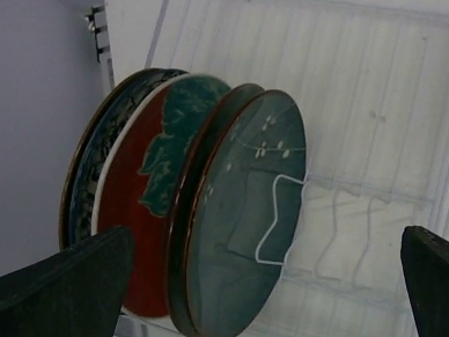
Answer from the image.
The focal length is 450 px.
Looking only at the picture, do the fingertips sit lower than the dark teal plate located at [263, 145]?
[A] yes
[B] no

A

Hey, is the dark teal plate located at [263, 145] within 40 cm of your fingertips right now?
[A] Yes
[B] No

A

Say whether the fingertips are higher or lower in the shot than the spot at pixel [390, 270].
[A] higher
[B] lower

A

